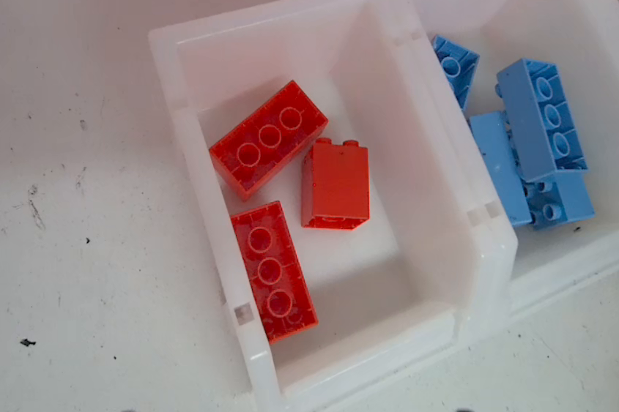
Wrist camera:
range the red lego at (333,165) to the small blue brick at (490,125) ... 0.100 meters
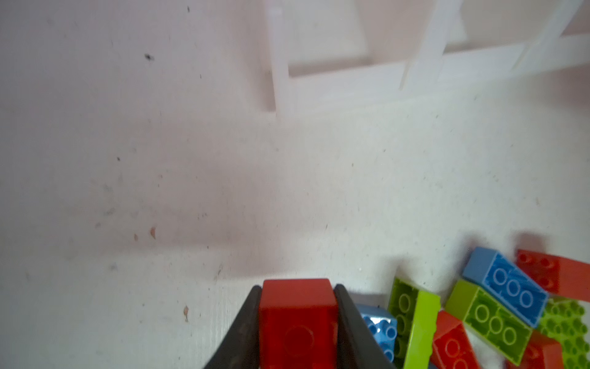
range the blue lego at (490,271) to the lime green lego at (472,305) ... 0.034 meters
